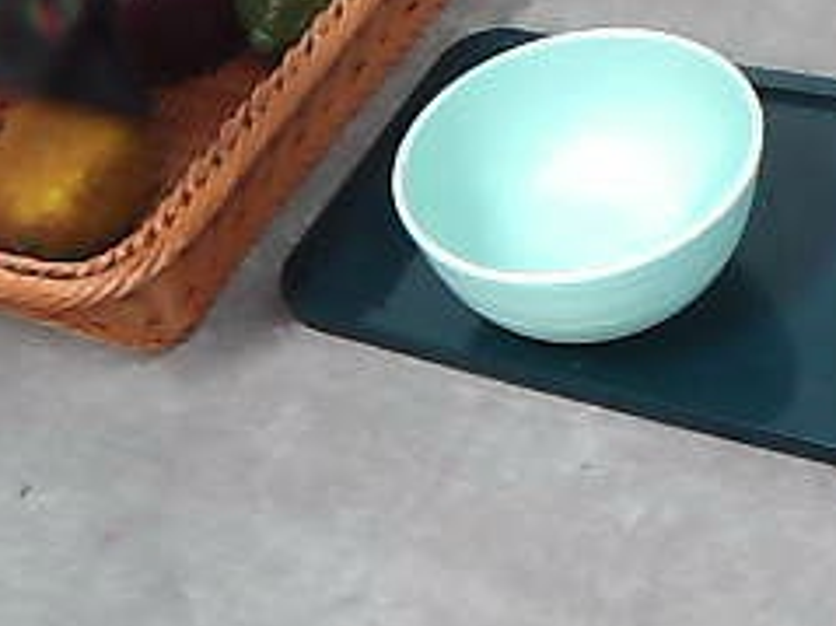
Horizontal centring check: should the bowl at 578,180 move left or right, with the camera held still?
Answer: left
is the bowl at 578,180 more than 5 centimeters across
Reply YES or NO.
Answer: YES
